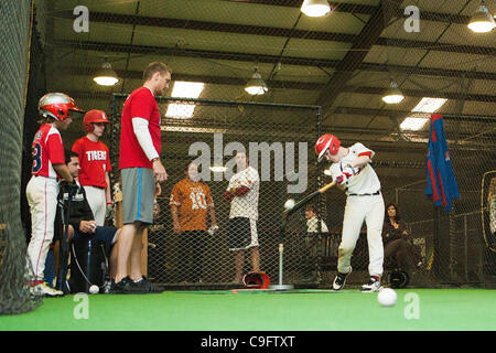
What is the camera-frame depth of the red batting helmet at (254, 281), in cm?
544.5
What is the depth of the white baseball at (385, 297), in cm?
277.6
